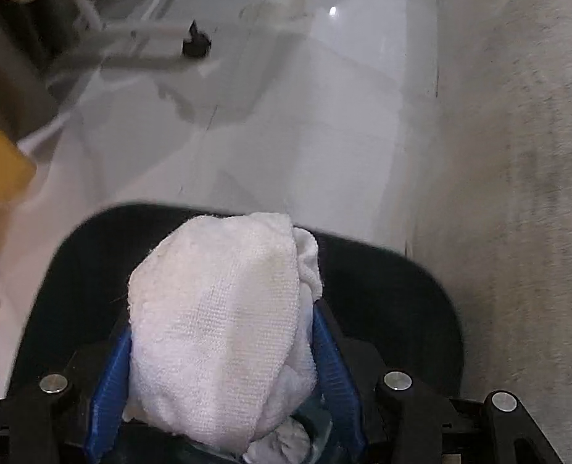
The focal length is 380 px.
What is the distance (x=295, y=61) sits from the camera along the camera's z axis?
571 millimetres

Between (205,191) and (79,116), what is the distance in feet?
0.939

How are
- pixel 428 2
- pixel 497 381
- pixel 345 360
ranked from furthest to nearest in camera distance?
1. pixel 428 2
2. pixel 497 381
3. pixel 345 360

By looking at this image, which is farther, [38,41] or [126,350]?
[38,41]

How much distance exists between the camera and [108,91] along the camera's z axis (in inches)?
22.58

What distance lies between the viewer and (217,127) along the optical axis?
535mm

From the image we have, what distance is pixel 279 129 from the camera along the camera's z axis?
52.9 centimetres

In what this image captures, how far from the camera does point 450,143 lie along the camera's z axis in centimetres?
31.5

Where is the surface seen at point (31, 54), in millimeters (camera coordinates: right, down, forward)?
(-458, -327, 523)

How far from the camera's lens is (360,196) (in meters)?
0.492

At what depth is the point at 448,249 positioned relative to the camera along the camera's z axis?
24.3 cm

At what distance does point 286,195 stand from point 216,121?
0.520ft

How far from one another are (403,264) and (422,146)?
0.391 metres

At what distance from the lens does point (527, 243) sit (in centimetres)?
14.3

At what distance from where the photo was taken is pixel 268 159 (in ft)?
1.688

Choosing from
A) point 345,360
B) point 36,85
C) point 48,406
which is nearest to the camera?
point 48,406

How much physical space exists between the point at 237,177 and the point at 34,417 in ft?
1.521

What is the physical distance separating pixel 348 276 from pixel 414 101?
1.479ft

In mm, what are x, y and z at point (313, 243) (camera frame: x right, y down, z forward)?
(9, 4, 125)

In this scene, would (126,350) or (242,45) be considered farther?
(242,45)

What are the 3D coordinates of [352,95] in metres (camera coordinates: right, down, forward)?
(0.106, -0.203, 0.544)

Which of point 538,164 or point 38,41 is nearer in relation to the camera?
point 538,164

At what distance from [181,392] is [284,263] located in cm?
4.5
